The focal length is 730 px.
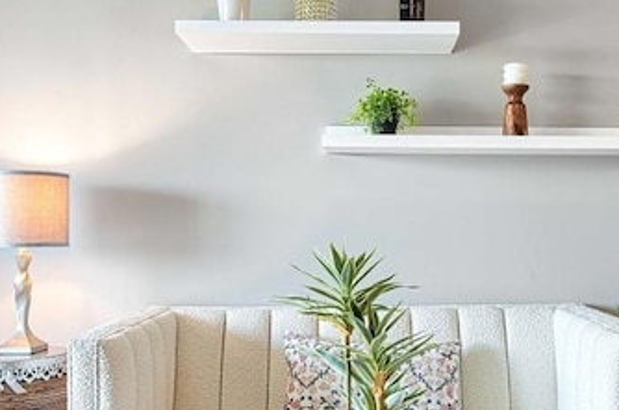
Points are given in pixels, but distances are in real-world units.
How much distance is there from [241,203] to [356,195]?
1.37 feet

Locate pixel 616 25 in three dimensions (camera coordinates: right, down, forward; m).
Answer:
(1.11, -0.66, 2.55)

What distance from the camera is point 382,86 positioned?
104 inches

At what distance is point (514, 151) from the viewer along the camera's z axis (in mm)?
2426

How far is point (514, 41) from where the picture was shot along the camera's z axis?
260 centimetres

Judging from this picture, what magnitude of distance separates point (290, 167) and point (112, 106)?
68cm

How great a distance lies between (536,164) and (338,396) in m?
1.09

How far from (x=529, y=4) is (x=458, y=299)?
43.5 inches

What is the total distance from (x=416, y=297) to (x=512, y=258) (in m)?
0.38

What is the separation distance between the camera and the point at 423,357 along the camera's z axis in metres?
2.27

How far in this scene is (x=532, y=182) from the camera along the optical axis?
257 centimetres

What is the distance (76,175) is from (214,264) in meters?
0.59

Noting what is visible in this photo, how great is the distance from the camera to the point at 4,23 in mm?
2825

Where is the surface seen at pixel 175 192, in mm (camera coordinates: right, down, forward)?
(-476, -45, 2731)

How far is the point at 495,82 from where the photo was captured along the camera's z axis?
2.60 m

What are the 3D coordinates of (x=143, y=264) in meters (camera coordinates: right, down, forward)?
(-0.59, 0.22, 2.73)

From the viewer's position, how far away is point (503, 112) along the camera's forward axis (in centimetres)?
257

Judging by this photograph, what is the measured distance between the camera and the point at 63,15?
2.80 m
